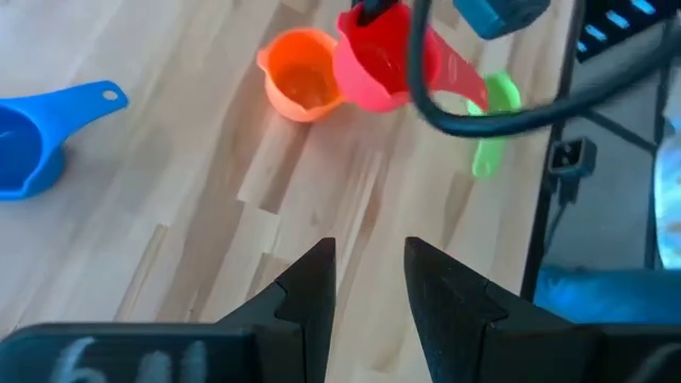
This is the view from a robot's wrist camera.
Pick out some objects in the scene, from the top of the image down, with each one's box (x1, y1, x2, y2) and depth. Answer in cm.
- orange measuring cup: [333, 3, 487, 112], 27.3 cm
- orange measuring cup: [256, 29, 344, 122], 38.2 cm
- green measuring spoon: [467, 71, 521, 178], 44.1 cm
- blue measuring cup: [0, 81, 128, 200], 29.4 cm

